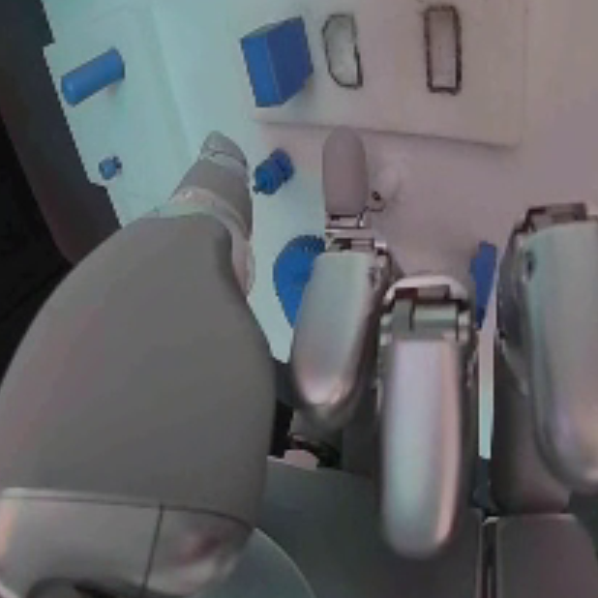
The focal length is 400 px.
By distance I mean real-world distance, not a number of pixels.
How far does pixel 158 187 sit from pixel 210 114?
0.229 ft

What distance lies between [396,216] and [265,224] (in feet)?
0.265

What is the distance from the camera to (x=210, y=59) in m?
0.179

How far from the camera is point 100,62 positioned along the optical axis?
194 millimetres

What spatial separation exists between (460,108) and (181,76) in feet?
0.484

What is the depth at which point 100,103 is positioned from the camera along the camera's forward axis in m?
0.241

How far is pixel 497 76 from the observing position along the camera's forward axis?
4.42 inches

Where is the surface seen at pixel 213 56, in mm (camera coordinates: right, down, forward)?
(-42, -95, 177)

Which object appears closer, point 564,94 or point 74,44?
point 564,94

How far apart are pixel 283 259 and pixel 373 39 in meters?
0.111

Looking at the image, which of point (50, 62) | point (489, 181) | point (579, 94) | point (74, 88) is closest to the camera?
point (579, 94)

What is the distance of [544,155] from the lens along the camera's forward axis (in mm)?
123

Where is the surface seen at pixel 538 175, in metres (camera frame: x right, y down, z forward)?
(0.088, -0.034, 0.127)

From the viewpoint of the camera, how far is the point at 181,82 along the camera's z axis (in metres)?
0.199

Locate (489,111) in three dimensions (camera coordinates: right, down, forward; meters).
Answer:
(0.065, -0.049, 0.120)

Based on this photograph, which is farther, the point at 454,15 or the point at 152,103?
the point at 152,103

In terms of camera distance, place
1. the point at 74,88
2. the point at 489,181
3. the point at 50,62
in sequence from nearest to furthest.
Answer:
the point at 489,181 → the point at 74,88 → the point at 50,62

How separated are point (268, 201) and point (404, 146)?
0.085m

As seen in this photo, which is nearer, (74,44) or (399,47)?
(399,47)

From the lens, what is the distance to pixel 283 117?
6.71 inches

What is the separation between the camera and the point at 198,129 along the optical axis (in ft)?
0.691

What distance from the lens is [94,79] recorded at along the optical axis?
192mm

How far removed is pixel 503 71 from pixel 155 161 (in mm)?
202
